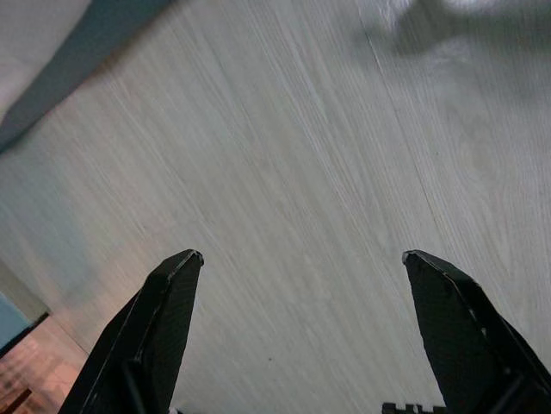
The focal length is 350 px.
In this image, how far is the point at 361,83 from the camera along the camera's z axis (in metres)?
0.424

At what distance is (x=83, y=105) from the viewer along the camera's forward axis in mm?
647

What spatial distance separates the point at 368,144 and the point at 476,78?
13.7 cm

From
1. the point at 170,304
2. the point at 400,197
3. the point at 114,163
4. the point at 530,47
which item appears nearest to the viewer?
the point at 170,304

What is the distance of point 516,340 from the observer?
7.0 centimetres

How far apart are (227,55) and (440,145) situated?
11.80 inches

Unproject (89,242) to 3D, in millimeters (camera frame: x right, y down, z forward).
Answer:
(-489, 95, 920)

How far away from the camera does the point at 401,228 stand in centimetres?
50.2

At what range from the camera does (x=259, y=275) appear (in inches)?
27.25

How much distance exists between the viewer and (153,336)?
0.237ft

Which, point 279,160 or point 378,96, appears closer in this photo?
point 378,96

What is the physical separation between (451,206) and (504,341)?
431 mm

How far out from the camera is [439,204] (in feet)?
1.521

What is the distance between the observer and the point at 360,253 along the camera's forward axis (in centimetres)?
56.0

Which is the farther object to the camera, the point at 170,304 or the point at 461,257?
the point at 461,257

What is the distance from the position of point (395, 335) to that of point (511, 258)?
0.783 feet

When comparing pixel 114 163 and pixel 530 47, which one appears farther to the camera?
pixel 114 163

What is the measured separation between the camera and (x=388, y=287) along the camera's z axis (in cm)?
56.8

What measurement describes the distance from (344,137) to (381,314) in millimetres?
321

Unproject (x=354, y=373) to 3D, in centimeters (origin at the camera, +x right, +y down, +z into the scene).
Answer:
(15.6, 33.9, 72.0)

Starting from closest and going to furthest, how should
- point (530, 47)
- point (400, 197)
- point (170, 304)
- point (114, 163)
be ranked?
point (170, 304), point (530, 47), point (400, 197), point (114, 163)

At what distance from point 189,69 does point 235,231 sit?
28.8 centimetres

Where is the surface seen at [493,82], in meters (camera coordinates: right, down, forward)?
(0.230, -0.132, 0.375)
